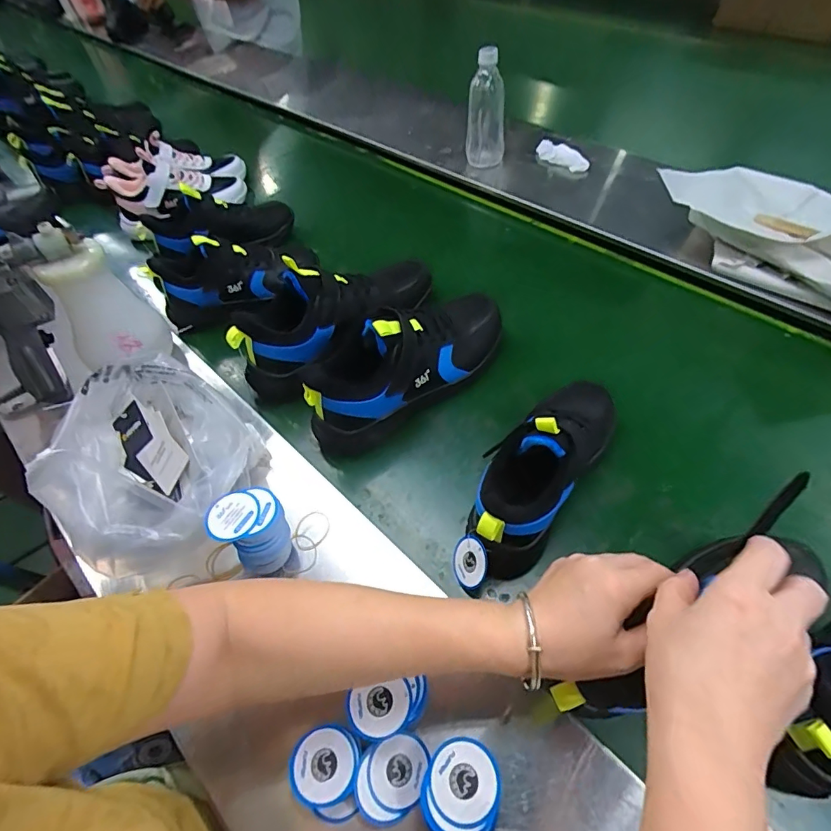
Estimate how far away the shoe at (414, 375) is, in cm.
58.2
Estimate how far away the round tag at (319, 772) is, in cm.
35.8
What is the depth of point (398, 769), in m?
0.356
